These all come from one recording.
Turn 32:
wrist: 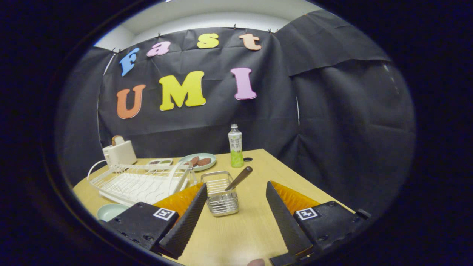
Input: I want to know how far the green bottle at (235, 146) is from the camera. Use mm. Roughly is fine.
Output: 505
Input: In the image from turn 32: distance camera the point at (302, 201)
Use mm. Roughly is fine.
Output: 85
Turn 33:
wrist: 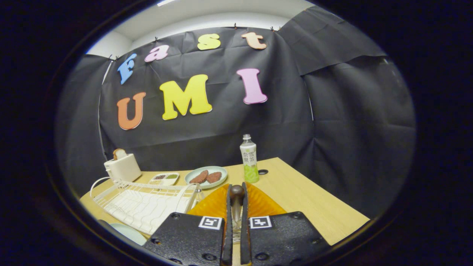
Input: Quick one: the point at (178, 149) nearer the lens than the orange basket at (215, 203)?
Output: No.
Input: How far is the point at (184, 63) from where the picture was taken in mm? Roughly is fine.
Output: 694
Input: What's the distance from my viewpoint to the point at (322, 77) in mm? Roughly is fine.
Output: 573
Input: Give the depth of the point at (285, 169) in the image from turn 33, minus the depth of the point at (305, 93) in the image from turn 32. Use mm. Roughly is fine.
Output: -249
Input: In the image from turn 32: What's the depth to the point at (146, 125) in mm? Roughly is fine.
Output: 715
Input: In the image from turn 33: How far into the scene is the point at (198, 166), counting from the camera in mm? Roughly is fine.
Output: 750
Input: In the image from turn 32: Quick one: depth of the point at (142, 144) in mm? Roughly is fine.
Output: 716
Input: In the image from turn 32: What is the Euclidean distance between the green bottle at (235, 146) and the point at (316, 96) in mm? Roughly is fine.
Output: 686
